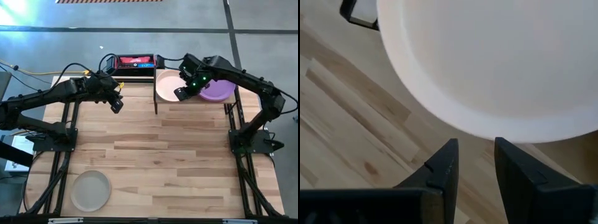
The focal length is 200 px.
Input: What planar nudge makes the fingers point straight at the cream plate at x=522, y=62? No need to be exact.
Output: Approximately 36mm right and 38mm up.
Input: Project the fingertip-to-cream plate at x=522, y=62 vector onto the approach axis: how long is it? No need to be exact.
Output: About 54mm along the axis.
